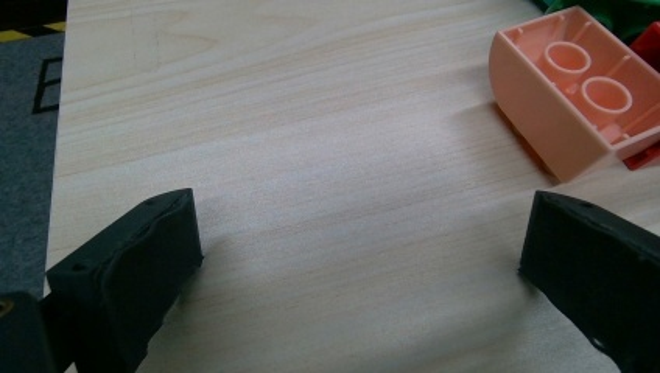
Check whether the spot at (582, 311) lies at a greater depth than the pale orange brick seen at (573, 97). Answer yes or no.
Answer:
No
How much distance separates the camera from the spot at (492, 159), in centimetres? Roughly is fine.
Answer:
11
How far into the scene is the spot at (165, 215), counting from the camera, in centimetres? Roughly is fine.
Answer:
7
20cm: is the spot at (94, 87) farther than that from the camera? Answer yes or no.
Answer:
No
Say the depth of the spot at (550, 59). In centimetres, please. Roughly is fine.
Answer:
10
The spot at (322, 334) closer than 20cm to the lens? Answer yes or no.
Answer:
Yes
